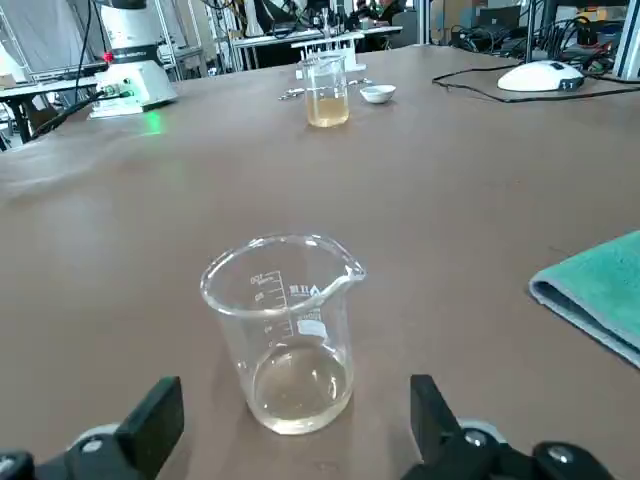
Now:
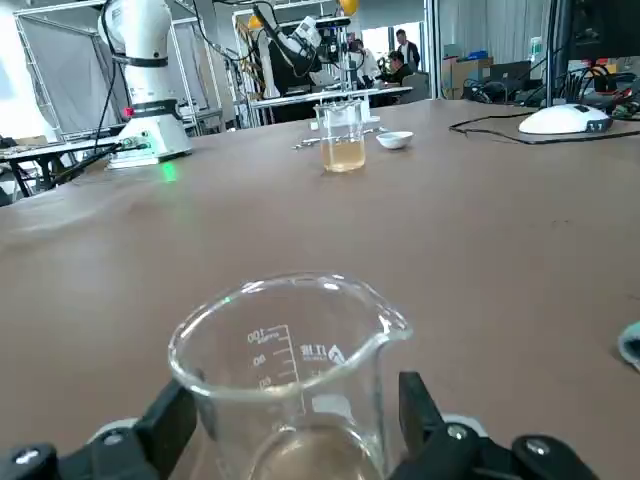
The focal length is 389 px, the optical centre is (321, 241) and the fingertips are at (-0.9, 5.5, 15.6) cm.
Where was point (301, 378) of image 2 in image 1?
[289, 306]
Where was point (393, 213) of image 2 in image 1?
[371, 171]
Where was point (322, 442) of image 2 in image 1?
[306, 355]
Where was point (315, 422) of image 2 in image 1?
[300, 341]
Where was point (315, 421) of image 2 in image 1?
[300, 340]
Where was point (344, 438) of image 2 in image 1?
[322, 352]
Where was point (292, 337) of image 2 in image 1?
[283, 280]
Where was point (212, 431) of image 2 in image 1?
[229, 342]
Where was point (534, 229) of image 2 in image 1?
[491, 189]
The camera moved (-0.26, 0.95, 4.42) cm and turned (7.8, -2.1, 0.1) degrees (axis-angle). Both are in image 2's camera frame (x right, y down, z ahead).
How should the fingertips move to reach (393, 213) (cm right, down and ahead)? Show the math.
In image 1: (371, 171)
Lens distortion: small
Without the rotation = (371, 171) rotated by (-7.8, 2.1, -0.1) degrees = (385, 224)
Disparity in y = 224 − 213 = 11 px
Pixels from centre = 224 − 241 = -17 px
Depth = (focal length × move down − pixels from centre × move ahead) / disparity = (389 × 0.95 − (-17) × 4.42) / 11 = (369.55 − (-75.14)) / 11 = 444.69 / 11 = 40.4 cm
Right of the camera = (x − centre x) × depth / focal length = (393 − 321) × 40.4 / 389 = 7.5 cm
Down from the camera = (y − centre y) × depth / focal length = (213 − 241) × 40.4 / 389 = -2.9 cm
Offset = (right, down, depth) − fingertips = (7.5, -2.9, 40.4) − (-0.9, 5.5, 15.6) = (8.4, -8.4, 24.8) cm
Between the fingers? no
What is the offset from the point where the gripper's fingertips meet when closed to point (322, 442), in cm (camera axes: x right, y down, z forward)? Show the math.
In image 1: (306, 355)
Lens distortion: small
Without the rotation = (306, 355) rotated by (-7.8, 2.1, -0.1) degrees = (320, 415)
Disparity in y = 415 − 442 = -27 px
Pixels from centre = 415 − 241 = 174 px
Depth = (focal length × move down − pixels from centre × move ahead) / disparity = (389 × 0.95 − 174 × 4.42) / (-27) = (369.55 − 769.08) / (-27) = -399.53 / (-27) = 14.8 cm
Right of the camera = (x − centre x) × depth / focal length = (322 − 321) × 14.8 / 389 = 0.0 cm
Down from the camera = (y − centre y) × depth / focal length = (442 − 241) × 14.8 / 389 = 7.6 cm
Offset = (right, down, depth) − fingertips = (0.0, 7.6, 14.8) − (-0.9, 5.5, 15.6) = (0.9, 2.1, -0.8) cm
Between the fingers? no
